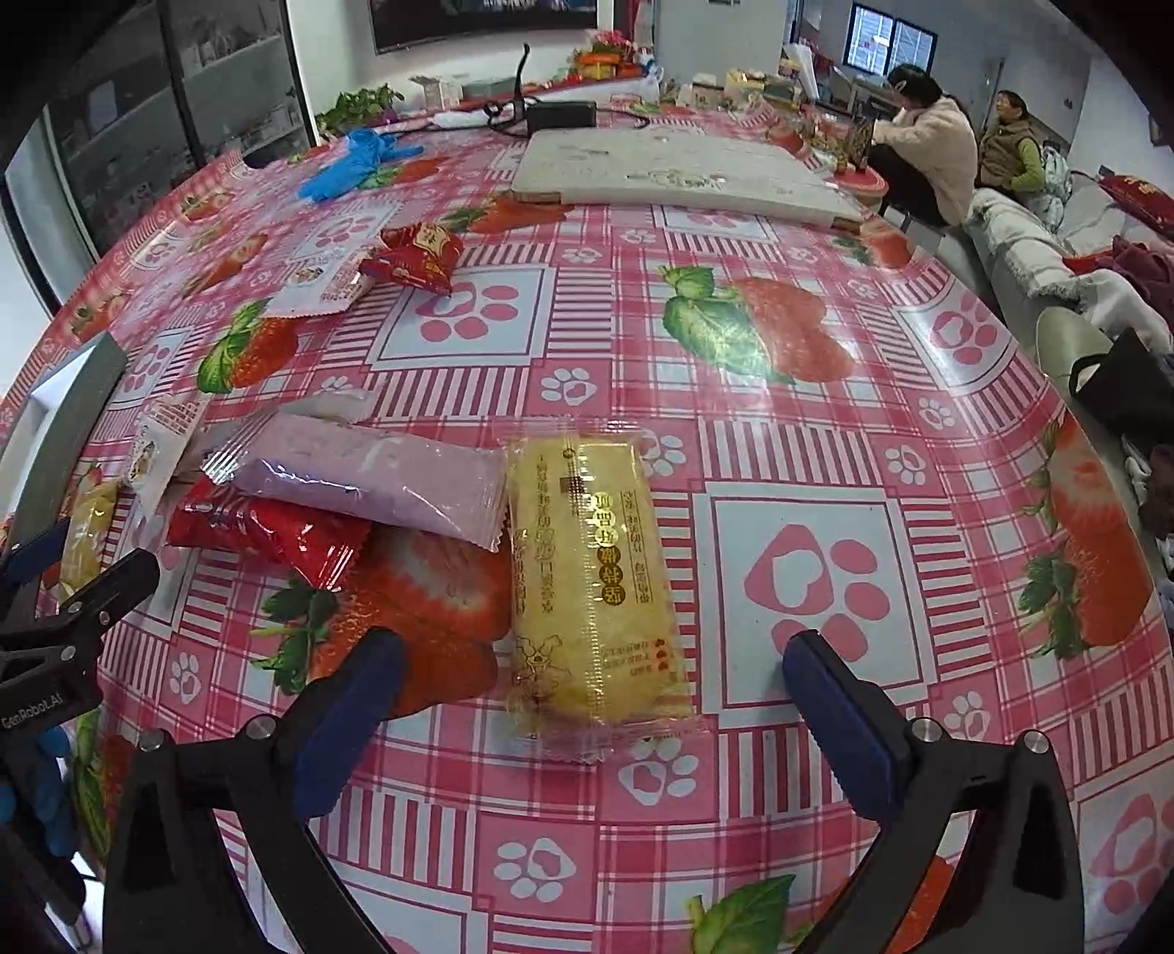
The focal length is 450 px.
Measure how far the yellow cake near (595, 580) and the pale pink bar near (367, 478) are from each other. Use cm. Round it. 7 centimeters.
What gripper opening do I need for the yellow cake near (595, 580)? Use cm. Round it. 4 centimeters.
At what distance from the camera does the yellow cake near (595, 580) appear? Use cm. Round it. 11 centimeters.
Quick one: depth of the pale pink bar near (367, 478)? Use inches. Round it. 4 inches.
